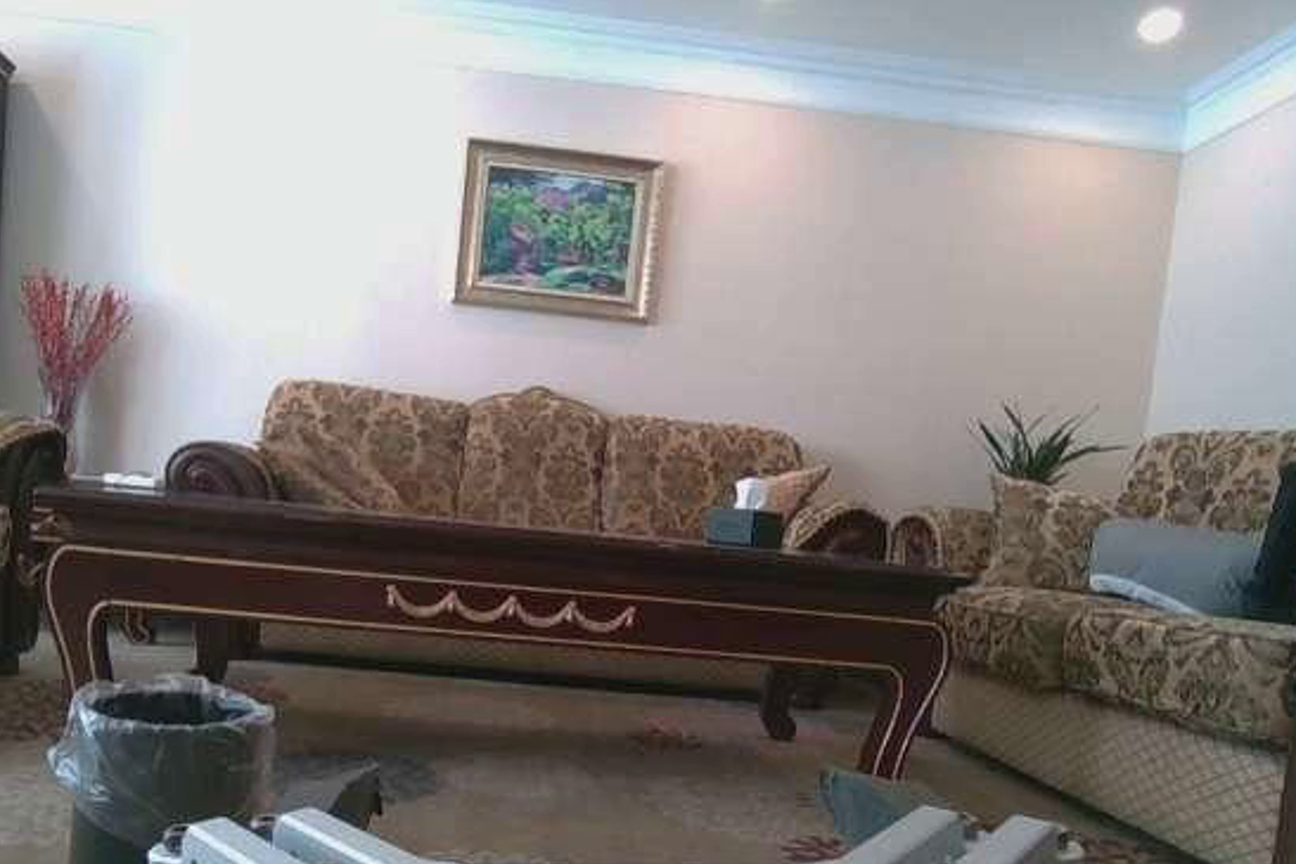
Question: Depth estimate for the tissue box at column 740, row 524, please. (Unit: feet) Use a full sentence.
Answer: The tissue box at column 740, row 524 sits 6.7 feet from the camera.

Question: how wide the framed painting at column 560, row 223 is? (Unit: feet) Use a full sentence.
Answer: From the image, the width of the framed painting at column 560, row 223 is estimated at 2.6 feet.

Question: Roughly how far is the framed painting at column 560, row 223 from the tissue box at column 740, row 524 in the actual scene? (Unit: feet) Use a full sentence.
Answer: The segment joining the framed painting at column 560, row 223 and the tissue box at column 740, row 524 has a length of 7.1 feet.

Question: How far into the scene is the framed painting at column 560, row 223, counting from the camera? (Unit: feet) Use a full sentence.
Answer: In camera coordinates, the framed painting at column 560, row 223 has a depth of 12.2 feet.

